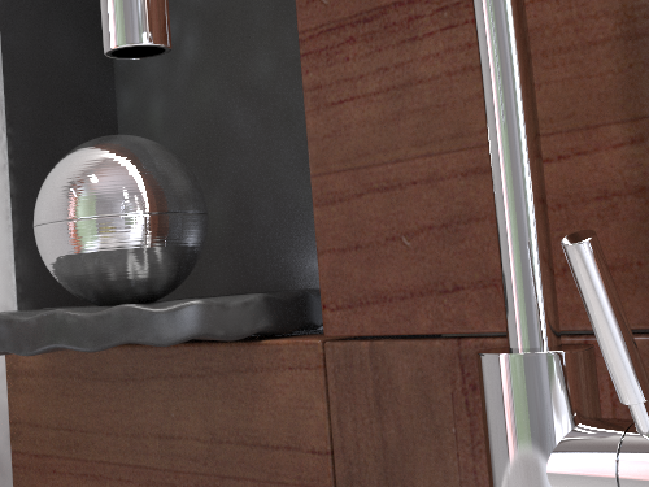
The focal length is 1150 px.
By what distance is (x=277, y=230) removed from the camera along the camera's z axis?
765 millimetres

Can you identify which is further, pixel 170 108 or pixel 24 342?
pixel 170 108

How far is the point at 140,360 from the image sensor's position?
68 cm

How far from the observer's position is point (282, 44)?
29.7 inches

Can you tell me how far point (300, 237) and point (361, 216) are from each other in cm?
20

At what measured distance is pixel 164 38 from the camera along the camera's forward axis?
12.2 inches

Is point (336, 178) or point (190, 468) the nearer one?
point (336, 178)

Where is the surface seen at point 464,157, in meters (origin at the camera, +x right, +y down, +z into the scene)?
(0.06, -0.04, 0.51)

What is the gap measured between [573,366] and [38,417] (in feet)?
1.49

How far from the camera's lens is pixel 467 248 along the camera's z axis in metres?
0.51

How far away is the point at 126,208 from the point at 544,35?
0.83 ft

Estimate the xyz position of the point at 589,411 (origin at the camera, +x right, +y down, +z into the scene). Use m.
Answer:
(0.09, 0.06, 0.42)

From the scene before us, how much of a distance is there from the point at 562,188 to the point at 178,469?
297 millimetres

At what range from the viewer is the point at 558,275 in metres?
0.48

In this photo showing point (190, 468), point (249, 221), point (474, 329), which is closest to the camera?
point (474, 329)

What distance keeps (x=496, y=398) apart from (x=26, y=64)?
52cm

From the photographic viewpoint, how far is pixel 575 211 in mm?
474

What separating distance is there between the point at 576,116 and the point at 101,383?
365 millimetres

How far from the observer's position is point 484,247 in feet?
1.66

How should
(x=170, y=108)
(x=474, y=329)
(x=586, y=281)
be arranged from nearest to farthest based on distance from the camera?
(x=586, y=281) < (x=474, y=329) < (x=170, y=108)

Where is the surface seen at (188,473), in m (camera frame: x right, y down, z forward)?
(-0.08, 0.13, 0.65)

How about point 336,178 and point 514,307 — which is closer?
point 514,307

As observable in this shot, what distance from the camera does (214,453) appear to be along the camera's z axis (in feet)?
2.09
